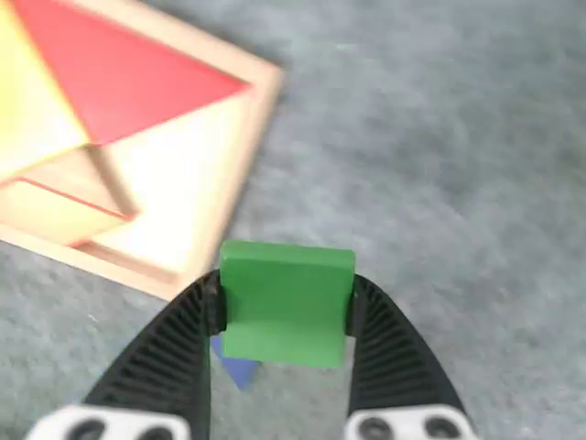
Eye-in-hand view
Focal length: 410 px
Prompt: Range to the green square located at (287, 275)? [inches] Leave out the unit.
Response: 4.5

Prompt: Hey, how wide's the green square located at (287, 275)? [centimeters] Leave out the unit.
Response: 3.5

